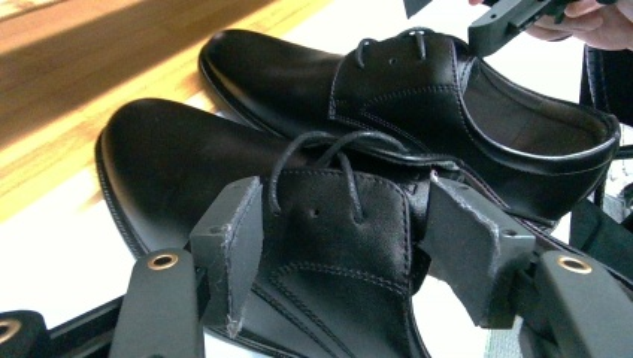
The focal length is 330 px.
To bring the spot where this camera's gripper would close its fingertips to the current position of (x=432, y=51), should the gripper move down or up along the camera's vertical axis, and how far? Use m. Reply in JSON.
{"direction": "up", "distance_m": 0.074}

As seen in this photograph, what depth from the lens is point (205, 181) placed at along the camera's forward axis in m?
0.16

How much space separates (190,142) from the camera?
0.560ft

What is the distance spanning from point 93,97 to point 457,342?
1.001ft

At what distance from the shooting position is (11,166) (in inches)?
8.01

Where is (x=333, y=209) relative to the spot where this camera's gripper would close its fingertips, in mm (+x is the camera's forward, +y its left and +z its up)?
(4, 3, -4)

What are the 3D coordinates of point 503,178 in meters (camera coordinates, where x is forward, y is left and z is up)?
(0.168, -0.097, 0.001)

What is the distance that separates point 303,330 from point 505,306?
78 mm

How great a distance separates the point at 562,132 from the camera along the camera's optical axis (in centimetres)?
17.7

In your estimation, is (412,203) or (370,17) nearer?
(412,203)

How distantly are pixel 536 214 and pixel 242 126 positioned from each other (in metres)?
0.17

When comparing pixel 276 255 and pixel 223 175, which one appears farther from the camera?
pixel 223 175

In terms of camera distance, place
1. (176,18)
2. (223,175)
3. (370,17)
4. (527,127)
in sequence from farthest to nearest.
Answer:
(370,17)
(176,18)
(527,127)
(223,175)

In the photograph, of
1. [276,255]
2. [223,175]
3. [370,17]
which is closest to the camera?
[276,255]

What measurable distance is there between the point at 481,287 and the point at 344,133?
0.436ft

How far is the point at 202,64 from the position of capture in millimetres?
250

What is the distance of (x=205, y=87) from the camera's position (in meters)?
0.27

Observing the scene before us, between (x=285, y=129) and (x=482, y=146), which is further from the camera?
(x=285, y=129)

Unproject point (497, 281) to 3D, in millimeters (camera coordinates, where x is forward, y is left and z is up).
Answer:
(70, -39, -22)

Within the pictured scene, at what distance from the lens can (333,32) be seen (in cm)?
36.3

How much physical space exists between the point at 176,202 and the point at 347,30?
29.7 centimetres

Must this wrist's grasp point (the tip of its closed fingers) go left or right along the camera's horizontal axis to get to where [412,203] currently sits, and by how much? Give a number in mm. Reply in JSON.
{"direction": "right", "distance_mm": 20}

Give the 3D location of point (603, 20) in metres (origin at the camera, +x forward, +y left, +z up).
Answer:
(0.217, -0.193, 0.107)

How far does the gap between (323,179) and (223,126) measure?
0.08 m

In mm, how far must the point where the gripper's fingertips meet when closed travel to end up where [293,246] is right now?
27

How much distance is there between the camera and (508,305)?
72mm

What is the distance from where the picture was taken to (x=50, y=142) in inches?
8.58
